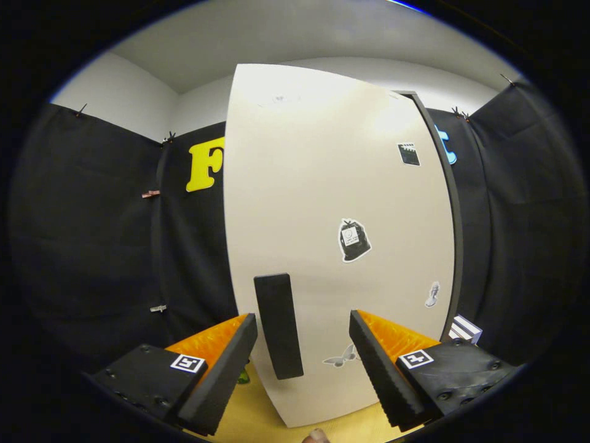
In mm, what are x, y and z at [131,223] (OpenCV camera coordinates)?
(-766, 0, 711)

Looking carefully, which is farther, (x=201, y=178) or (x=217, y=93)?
(x=217, y=93)

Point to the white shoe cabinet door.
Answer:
(334, 202)

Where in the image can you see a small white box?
[466, 329]

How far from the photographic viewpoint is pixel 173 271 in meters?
0.797

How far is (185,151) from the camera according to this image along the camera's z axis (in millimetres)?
894

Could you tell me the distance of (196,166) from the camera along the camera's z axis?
2.843 feet

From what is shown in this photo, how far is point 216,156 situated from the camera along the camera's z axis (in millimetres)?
856

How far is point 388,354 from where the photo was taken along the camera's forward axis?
7.3 cm

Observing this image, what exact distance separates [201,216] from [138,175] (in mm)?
461

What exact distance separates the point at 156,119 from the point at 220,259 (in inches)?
47.30

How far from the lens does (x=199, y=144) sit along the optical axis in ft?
2.902

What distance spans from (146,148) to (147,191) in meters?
0.289

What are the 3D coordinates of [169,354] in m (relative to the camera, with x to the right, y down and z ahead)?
(-0.064, 0.075, 0.064)

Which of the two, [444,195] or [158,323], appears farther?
[158,323]

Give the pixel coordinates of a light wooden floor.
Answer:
(254,418)

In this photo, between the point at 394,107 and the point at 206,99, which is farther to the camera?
the point at 206,99

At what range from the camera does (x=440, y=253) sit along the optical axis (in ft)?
0.784

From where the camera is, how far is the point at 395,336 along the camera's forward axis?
0.090 m

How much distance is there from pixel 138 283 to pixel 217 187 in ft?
2.088
